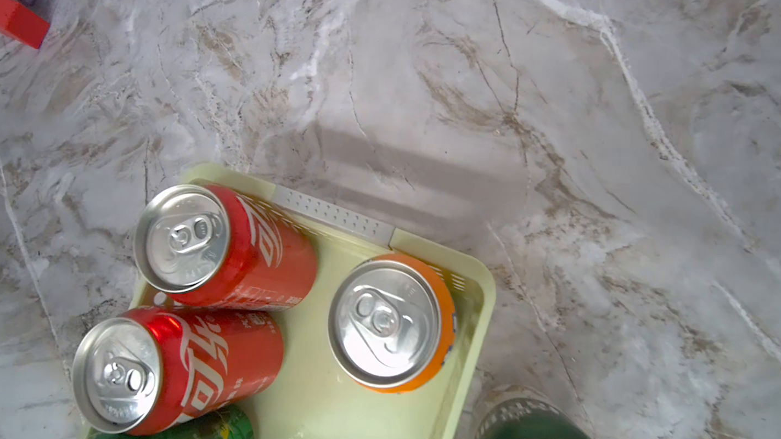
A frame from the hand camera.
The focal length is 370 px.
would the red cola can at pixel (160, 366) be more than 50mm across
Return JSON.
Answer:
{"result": true}
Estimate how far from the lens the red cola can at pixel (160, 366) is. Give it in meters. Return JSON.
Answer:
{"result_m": 0.185}
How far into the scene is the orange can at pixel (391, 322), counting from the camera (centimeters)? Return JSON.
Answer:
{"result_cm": 17.1}
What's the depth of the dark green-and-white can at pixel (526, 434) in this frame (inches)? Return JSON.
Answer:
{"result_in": 6.5}
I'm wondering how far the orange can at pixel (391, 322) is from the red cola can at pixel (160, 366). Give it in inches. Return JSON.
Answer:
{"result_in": 4.7}
